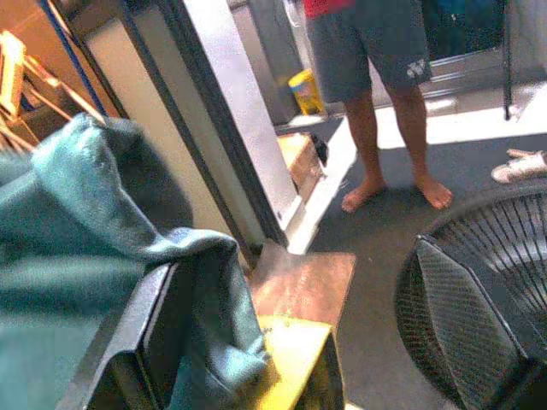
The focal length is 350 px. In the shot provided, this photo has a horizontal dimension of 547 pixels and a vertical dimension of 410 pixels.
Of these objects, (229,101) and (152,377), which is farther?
(229,101)

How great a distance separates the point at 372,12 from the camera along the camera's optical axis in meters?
0.96

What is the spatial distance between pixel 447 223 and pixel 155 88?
0.81 m

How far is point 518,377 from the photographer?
6.8cm

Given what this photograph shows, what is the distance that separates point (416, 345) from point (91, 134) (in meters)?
0.45

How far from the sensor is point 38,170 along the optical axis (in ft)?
0.30

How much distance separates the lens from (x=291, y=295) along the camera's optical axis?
1.10 m

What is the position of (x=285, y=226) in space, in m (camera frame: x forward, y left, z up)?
(1.292, -0.040, -0.099)

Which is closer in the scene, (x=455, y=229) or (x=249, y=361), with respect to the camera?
(x=249, y=361)

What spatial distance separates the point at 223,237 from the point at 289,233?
1.21m

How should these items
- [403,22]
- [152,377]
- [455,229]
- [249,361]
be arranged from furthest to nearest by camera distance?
[403,22], [455,229], [249,361], [152,377]

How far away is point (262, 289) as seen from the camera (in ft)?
3.82

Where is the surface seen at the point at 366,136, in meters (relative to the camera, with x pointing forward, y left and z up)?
(1.248, -0.329, 0.231)

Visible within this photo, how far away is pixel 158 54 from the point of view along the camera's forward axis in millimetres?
913

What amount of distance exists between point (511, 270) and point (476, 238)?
43 mm

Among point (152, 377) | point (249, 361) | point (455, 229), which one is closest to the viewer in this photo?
point (152, 377)

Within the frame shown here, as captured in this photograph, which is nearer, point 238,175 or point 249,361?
point 249,361

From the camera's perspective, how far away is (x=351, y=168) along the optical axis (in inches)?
61.65

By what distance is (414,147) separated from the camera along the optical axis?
1.20 m

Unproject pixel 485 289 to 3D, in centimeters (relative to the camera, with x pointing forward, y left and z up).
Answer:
(7.8, -4.8, -2.0)

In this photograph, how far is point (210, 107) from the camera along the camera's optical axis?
3.366 feet

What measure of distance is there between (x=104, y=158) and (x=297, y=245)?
1.22m

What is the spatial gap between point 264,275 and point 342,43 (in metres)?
0.78
